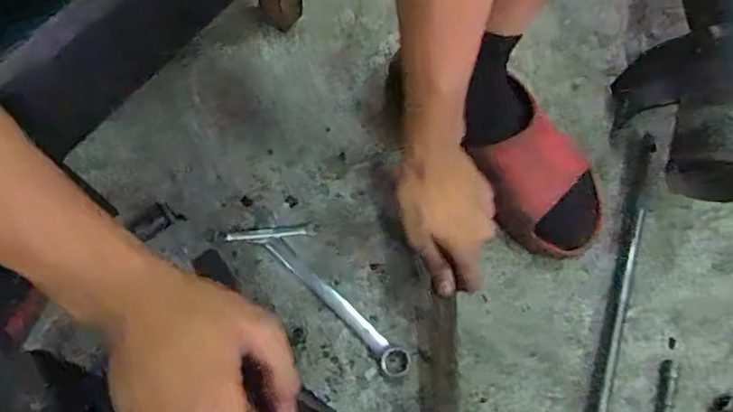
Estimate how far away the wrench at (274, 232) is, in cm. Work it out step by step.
Edge pixels: (221, 237), (317, 227)
Real size across the line of sight: about 10.1 cm
Apparent size = sqrt((317 - 221)^2 + (237 - 227)^2) = 97 px
Focal length: about 540 px
Depth = focal length * real size / apparent size = 540 * 10.1 / 97 = 56.2 cm
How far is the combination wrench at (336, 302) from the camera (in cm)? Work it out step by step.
Edge pixels: (271, 239), (405, 374)
Real size across the line of sight: about 19.1 cm
Apparent size = sqrt((405 - 271)^2 + (374 - 239)^2) = 190 px
Depth = focal length * real size / apparent size = 540 * 19.1 / 190 = 54.3 cm
